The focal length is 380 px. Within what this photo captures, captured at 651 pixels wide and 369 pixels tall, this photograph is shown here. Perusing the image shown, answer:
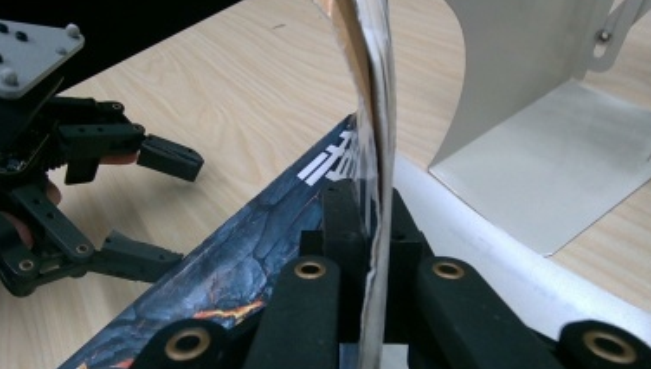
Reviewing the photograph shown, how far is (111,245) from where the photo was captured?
185 mm

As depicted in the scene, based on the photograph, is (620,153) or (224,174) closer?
(620,153)

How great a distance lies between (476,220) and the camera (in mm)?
212

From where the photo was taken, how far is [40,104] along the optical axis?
172 mm

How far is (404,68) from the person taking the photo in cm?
32.4

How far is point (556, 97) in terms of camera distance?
26.5 cm

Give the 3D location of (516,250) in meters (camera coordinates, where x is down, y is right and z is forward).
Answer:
(0.035, 0.100, 0.197)

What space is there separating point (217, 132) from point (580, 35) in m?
0.273

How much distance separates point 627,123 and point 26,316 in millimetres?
391

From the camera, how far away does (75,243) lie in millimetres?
176

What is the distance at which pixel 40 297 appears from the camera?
0.763 feet

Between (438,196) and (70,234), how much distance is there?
0.198 metres

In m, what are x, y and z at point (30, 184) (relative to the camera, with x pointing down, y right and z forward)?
(0.000, -0.146, 0.183)

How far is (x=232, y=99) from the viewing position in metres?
0.341

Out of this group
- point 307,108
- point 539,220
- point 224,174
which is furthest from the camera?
point 307,108

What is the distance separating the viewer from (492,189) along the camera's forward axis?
0.225 meters

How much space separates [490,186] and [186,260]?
0.182 m

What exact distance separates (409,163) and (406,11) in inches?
8.69

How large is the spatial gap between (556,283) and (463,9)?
5.52 inches

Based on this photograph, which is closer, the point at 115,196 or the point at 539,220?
the point at 539,220

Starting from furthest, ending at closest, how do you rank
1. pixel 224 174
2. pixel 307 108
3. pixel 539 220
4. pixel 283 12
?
pixel 283 12
pixel 307 108
pixel 224 174
pixel 539 220

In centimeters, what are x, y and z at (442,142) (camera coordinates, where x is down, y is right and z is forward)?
(-2.6, 7.3, 23.7)

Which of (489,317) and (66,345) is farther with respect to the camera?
(66,345)
